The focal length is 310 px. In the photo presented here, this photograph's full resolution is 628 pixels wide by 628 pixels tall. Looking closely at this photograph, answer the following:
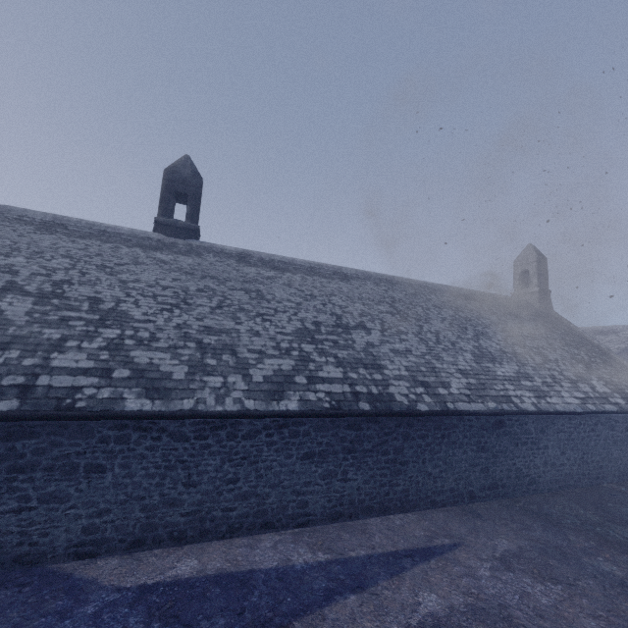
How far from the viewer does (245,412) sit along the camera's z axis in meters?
7.54

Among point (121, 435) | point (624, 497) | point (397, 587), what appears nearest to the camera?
point (397, 587)

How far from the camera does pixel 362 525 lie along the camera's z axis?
826 centimetres

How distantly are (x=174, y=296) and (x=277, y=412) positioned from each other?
217 inches

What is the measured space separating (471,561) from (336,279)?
11501 millimetres

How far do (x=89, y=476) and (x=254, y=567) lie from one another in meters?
3.85

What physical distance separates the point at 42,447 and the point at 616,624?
36.2 ft

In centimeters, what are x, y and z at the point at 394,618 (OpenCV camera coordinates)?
(137, 516, 532)

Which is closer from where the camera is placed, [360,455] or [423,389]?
[360,455]

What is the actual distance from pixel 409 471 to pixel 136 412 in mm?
7550

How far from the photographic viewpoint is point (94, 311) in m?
8.77

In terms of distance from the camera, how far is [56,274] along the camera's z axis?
9578 mm

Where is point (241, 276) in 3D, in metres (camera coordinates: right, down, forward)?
(-3.02, -1.58, 13.13)

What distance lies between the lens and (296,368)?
931 cm

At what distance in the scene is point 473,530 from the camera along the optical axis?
8.36 metres

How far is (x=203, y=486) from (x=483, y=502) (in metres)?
8.75

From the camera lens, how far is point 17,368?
670 cm

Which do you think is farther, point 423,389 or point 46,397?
point 423,389

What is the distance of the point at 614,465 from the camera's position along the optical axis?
511 inches

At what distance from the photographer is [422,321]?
14.3 metres

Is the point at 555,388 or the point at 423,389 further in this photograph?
the point at 555,388

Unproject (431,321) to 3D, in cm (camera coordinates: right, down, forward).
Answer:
(545, 34, 1459)

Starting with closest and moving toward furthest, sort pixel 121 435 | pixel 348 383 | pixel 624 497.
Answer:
pixel 121 435, pixel 348 383, pixel 624 497
